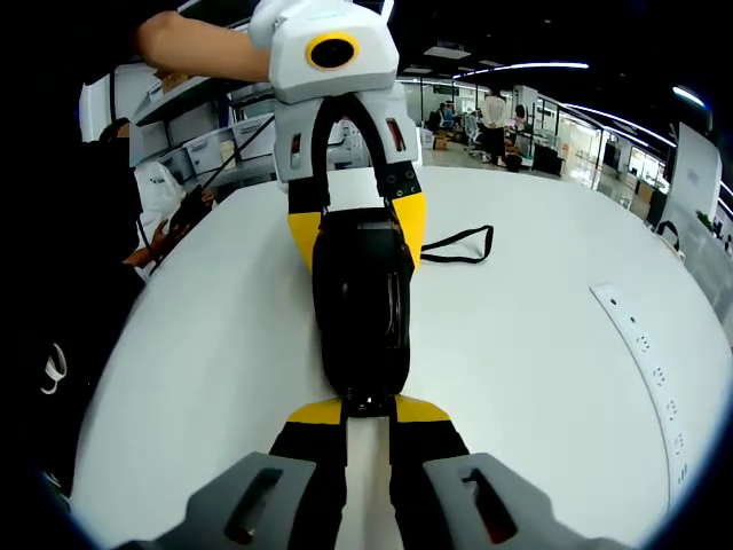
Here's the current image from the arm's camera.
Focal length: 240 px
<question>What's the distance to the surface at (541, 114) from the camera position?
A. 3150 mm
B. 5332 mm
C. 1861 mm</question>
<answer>A.</answer>
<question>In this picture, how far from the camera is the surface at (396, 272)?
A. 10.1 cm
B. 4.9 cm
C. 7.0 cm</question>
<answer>A.</answer>
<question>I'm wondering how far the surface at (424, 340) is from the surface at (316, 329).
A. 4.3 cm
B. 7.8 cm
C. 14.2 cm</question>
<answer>B.</answer>
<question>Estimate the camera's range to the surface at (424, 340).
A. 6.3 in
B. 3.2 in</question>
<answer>A.</answer>
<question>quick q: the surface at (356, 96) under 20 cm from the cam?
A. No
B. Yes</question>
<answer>B.</answer>
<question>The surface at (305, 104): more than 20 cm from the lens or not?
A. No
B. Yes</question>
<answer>A.</answer>
